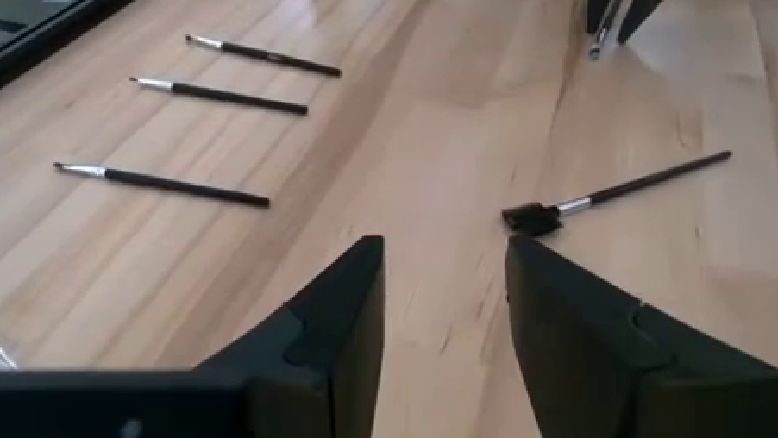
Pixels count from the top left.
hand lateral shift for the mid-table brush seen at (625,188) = Right by 11.9 centimetres
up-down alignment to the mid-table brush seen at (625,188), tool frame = Down by 6.4 centimetres
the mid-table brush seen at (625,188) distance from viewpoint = 31.7 centimetres
